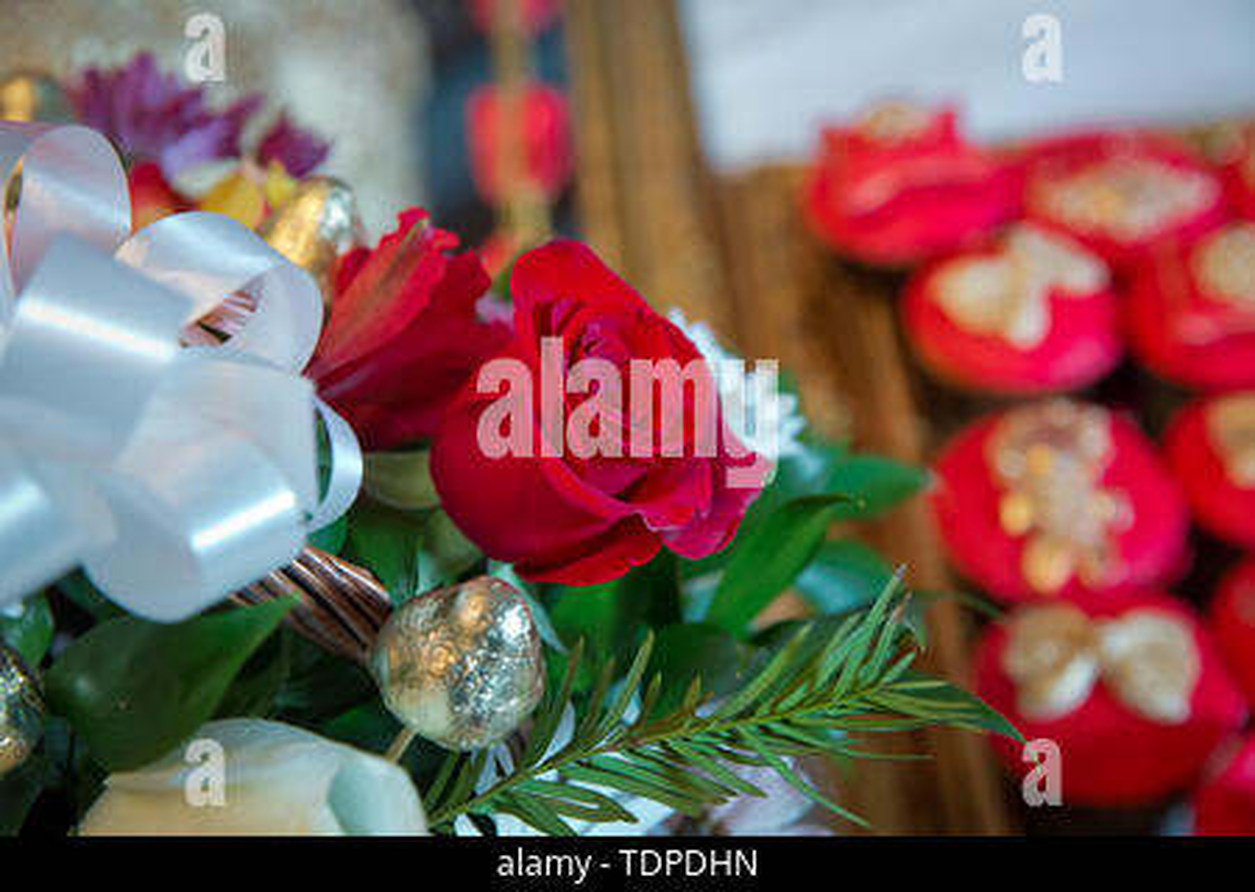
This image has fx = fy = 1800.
<question>How far is the white flower at (260, 790) from where the picture was taken? I need it in centimeters.</question>
<answer>29.0</answer>
<question>Between the fern sprig at (712, 731) and the white flower at (260, 790), how far is it? I need it in centimeters.</question>
<answer>8.0</answer>
<question>What's the camera depth reading for the red rose at (561, 464)? I need it in centimeters.</question>
<answer>30.5</answer>
<question>depth from camera for point (129, 394)
I need it in centimeters.</question>
<answer>26.8</answer>
<question>What is the distance between the camera and the silver glitter bauble at (461, 664)? I need it in centimeters.</question>
<answer>29.8</answer>
<question>Camera-wise, point (93, 347) or point (743, 380), which is closer?</question>
<answer>point (93, 347)</answer>
